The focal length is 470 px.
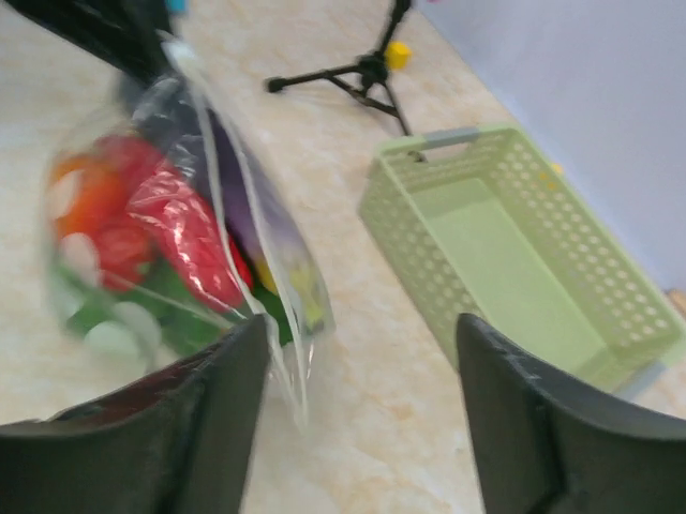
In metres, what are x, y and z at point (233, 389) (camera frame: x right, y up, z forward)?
(-0.025, -0.031, 0.109)

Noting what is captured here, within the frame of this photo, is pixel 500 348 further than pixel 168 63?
No

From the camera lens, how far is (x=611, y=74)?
1.890 feet

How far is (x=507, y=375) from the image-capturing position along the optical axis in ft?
0.31

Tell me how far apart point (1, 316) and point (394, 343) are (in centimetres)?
29.2

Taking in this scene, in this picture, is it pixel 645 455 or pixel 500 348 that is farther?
pixel 500 348

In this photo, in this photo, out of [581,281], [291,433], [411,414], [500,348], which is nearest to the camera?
[500,348]

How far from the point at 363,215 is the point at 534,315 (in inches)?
8.24

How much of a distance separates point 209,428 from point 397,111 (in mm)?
491

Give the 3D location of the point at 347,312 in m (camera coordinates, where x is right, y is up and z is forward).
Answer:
(0.005, -0.049, 0.414)

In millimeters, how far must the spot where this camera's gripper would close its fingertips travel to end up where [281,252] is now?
86

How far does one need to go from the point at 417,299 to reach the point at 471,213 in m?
0.16

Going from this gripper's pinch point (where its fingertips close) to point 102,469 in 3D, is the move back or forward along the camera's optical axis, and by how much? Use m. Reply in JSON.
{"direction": "back", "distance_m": 0.092}

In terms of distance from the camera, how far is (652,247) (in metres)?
0.60

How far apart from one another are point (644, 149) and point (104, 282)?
0.63m

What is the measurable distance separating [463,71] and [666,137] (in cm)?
30.1

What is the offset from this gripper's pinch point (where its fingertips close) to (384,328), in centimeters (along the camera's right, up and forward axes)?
(3.1, -4.3, 26.7)

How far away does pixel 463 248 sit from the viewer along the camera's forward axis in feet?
1.63

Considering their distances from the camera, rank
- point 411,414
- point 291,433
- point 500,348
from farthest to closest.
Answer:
point 411,414 > point 291,433 > point 500,348

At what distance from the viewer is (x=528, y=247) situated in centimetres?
53.2

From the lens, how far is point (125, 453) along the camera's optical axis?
0.204 feet

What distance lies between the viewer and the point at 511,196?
54.0cm

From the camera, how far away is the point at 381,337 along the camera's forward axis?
1.343 feet

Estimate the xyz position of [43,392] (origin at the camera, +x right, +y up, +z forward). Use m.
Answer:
(-0.194, -0.088, 0.312)

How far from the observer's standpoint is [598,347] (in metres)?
0.48

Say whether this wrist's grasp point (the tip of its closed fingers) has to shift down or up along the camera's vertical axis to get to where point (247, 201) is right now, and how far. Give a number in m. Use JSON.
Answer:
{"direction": "up", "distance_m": 0.047}

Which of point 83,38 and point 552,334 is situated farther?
point 552,334
